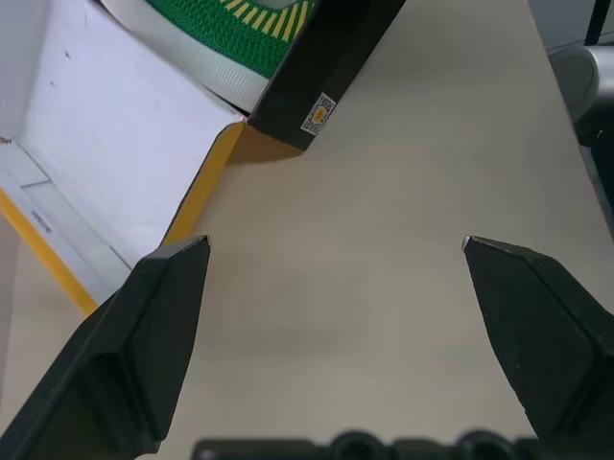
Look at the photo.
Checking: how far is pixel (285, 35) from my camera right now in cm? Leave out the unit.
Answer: 17.8
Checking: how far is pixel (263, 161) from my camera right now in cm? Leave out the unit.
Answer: 22.5
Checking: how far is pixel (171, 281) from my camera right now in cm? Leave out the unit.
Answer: 7.5
